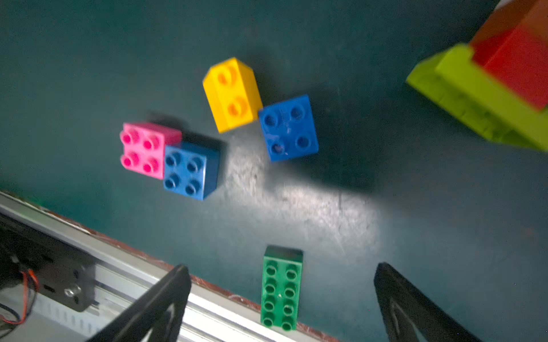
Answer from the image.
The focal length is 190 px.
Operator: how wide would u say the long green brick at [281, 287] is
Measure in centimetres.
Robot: 3.1 centimetres
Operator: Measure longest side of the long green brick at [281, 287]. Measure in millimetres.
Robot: 65 millimetres
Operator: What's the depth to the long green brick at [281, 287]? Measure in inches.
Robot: 6.3 inches
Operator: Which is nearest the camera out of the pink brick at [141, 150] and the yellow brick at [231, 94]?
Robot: the yellow brick
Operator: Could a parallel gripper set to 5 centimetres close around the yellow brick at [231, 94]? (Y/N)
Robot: Y
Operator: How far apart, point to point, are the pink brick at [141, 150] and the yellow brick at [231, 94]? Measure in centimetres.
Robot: 8.1 centimetres
